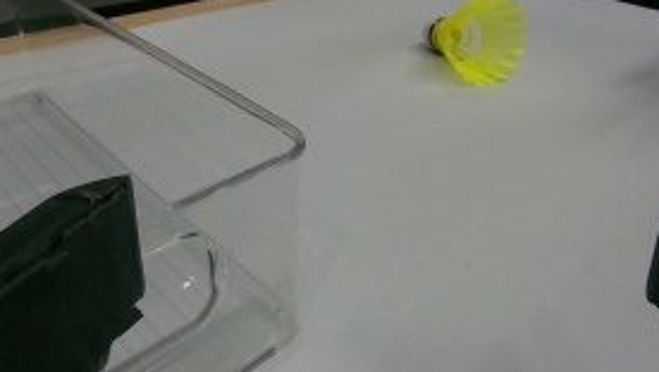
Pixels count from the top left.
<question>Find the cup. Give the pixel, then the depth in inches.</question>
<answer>I don't see any cup in this image.</answer>
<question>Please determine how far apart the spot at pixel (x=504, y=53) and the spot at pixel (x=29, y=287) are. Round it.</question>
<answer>15 inches.</answer>
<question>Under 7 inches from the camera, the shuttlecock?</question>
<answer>No.</answer>
